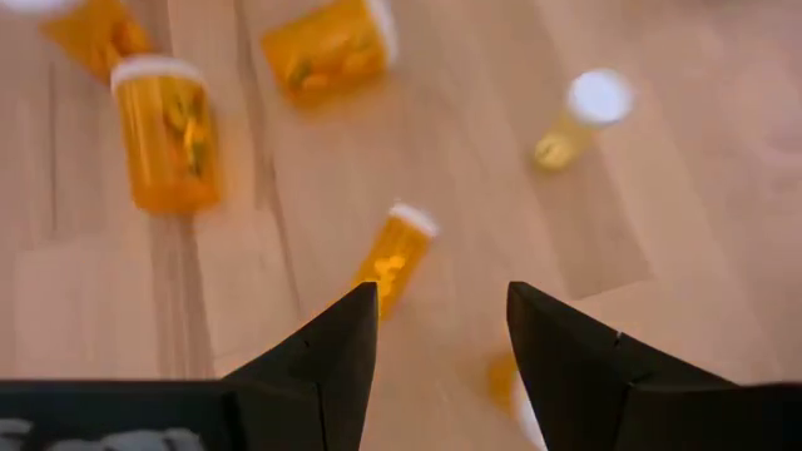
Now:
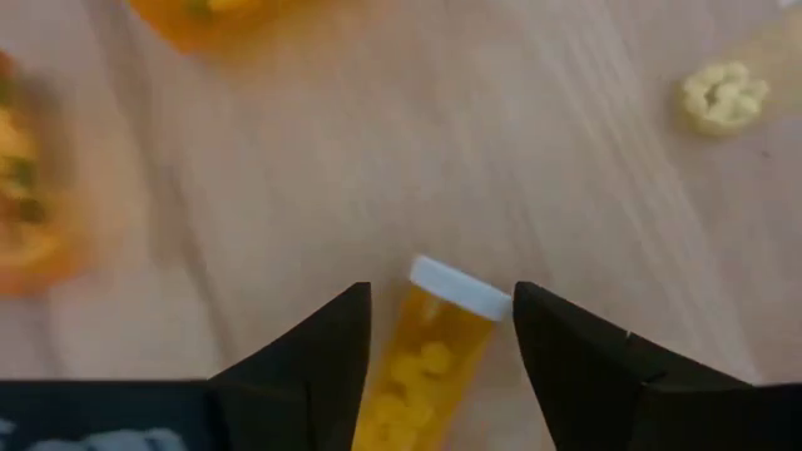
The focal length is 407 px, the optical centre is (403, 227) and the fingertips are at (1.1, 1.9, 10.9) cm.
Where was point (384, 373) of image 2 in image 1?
[369, 266]
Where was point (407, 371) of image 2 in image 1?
[381, 268]
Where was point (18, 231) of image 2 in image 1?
[189, 178]
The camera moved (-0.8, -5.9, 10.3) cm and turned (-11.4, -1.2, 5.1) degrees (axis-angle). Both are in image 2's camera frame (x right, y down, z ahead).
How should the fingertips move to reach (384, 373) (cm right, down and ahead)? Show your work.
In image 1: (369, 266)
Lens distortion: small
With the camera's turn undone = (369, 266) rotated by (11.4, 1.2, -5.1) degrees = (378, 187)
Shift in y = 187 - 373 = -186 px
Pixels from centre = 187 - 227 = -40 px
Depth = (focal length × move down - pixels from centre × move ahead) / shift = (407 × (-5.9) - (-40) × 10.3) / (-186) = (-2401.3 - (-412)) / (-186) = -1989.3 / (-186) = 10.7 cm
Right of the camera = (x - centre x) × depth / focal length = (384 - 403) × 10.7 / 407 = -0.5 cm
Down from the camera = (y - centre y) × depth / focal length = (373 - 227) × 10.7 / 407 = 3.8 cm
From the fingertips = (right, down, depth) - fingertips = (-0.5, 3.8, 10.7) - (1.1, 1.9, 10.9) = (-1.6, 1.9, -0.2) cm
Would closing now pinch that exact spot? no
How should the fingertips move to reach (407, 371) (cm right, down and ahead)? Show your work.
In image 1: (381, 268)
Lens distortion: small
With the camera's turn undone = (381, 268) rotated by (11.4, 1.2, -5.1) degrees = (390, 188)
Shift in y = 188 - 371 = -183 px
Pixels from centre = 188 - 227 = -39 px
Depth = (focal length × move down - pixels from centre × move ahead) / shift = (407 × (-5.9) - (-39) × 10.3) / (-183) = (-2401.3 - (-401.7)) / (-183) = -1999.6 / (-183) = 10.9 cm
Right of the camera = (x - centre x) × depth / focal length = (407 - 403) × 10.9 / 407 = 0.1 cm
Down from the camera = (y - centre y) × depth / focal length = (371 - 227) × 10.9 / 407 = 3.9 cm
From the fingertips = (right, down, depth) - fingertips = (0.1, 3.9, 10.9) - (1.1, 1.9, 10.9) = (-1.0, 2.0, 0.0) cm
Would closing now pinch that exact spot? no
